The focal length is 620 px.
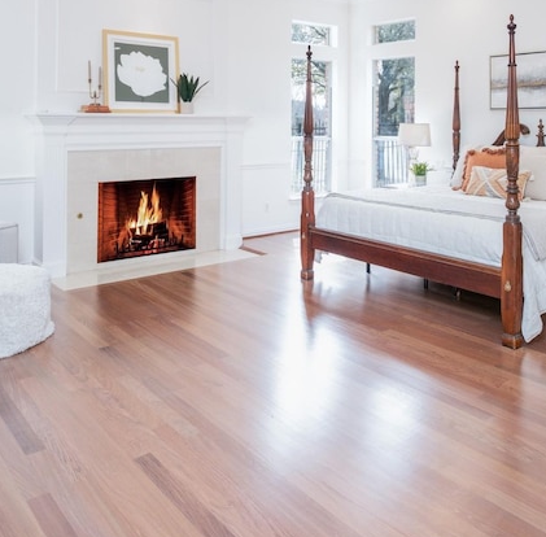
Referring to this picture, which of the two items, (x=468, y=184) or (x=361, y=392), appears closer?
(x=361, y=392)

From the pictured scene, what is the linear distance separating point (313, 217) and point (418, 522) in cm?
355

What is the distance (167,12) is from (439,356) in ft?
14.9

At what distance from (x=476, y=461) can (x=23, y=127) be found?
4.85m

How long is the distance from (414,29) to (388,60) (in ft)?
1.69

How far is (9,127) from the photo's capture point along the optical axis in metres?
5.55

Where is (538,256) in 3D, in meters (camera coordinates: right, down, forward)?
(1.68, -0.08, 3.86)

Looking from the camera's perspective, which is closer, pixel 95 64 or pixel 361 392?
pixel 361 392

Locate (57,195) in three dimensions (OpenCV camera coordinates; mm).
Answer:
(-1938, -662, 5602)

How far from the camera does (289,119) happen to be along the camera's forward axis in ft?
24.9

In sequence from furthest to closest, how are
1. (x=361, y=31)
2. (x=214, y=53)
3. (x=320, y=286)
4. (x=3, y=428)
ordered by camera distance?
(x=361, y=31)
(x=214, y=53)
(x=320, y=286)
(x=3, y=428)

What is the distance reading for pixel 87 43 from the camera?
227 inches

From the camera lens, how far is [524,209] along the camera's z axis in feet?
14.0

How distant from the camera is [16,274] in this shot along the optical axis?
390 cm

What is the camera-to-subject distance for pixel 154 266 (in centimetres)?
604

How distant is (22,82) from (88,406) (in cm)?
368

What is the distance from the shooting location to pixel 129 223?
6.25m

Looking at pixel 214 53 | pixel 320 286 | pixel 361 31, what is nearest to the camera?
pixel 320 286

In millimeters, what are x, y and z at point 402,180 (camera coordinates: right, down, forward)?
(1641, -1108, 7764)

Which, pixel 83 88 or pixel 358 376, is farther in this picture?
pixel 83 88

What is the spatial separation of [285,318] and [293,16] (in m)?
4.49

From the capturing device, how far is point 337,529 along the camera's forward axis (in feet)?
6.87

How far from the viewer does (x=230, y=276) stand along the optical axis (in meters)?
5.63
